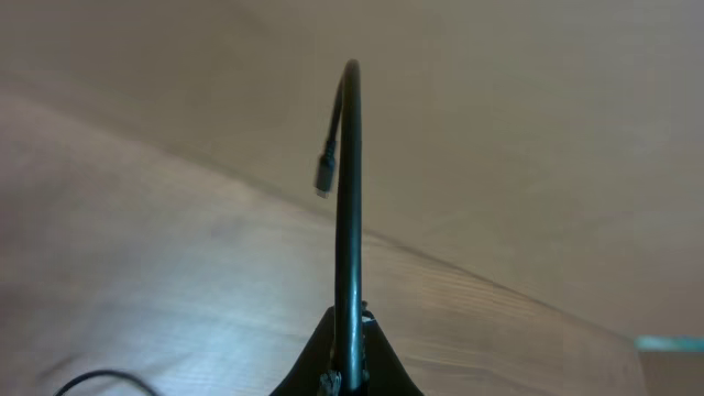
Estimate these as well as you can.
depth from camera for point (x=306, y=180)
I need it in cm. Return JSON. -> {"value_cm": 43.0}
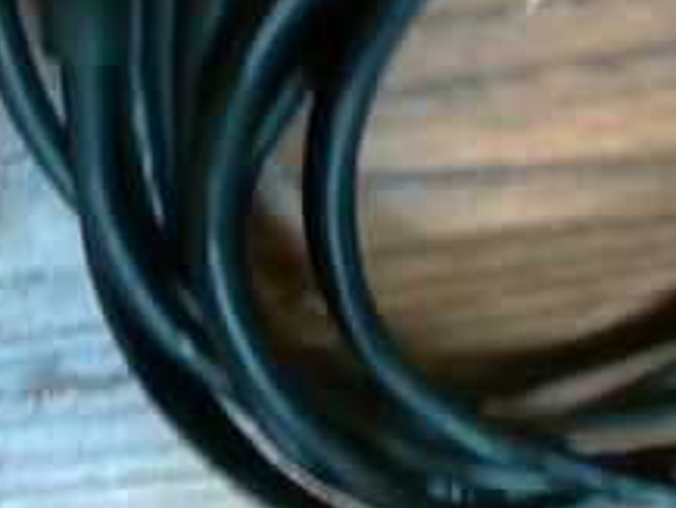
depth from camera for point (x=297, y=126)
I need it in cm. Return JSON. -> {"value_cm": 10.8}
